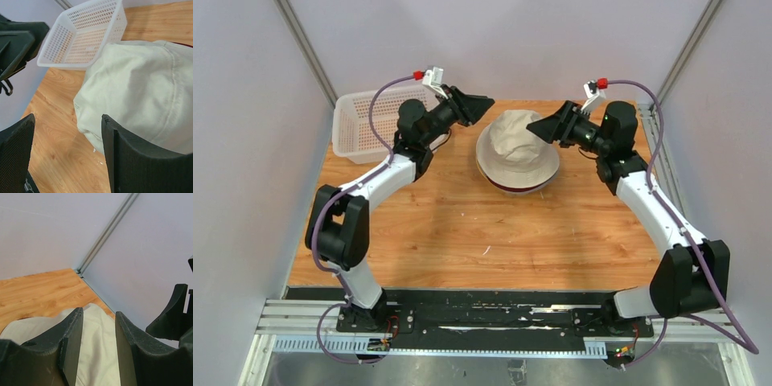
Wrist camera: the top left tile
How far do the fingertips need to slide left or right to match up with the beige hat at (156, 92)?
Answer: right by 8 centimetres
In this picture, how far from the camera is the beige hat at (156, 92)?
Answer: 17 centimetres
